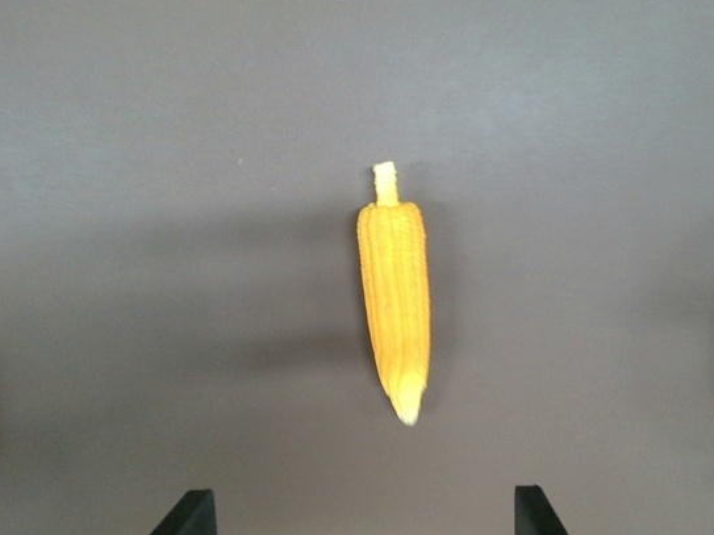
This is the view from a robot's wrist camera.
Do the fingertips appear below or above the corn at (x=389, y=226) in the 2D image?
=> In the 2D image, the fingertips are below the corn at (x=389, y=226).
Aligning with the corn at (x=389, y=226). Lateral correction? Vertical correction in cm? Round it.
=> The move is 1 cm to the right and 9 cm up.
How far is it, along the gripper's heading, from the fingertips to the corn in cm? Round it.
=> Estimated 21 cm.
